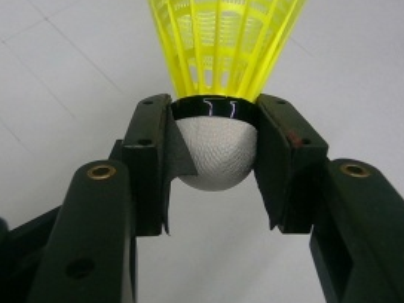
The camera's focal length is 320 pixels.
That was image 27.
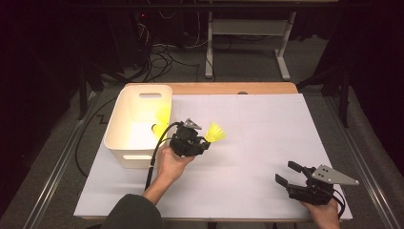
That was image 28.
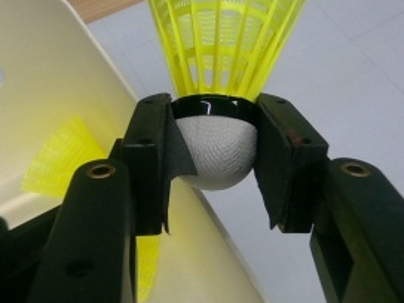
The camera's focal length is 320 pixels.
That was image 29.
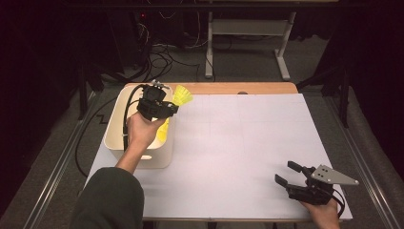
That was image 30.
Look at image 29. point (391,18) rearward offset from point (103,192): 0.280 metres
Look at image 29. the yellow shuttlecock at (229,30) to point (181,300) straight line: 0.197 metres
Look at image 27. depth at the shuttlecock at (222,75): 0.101 metres
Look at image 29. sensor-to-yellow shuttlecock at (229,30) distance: 0.101 metres
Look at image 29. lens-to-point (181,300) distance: 0.232 metres
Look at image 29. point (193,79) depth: 0.107 metres
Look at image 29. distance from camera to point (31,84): 0.195 metres
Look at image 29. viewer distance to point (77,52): 0.170 metres
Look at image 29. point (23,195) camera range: 0.251 metres
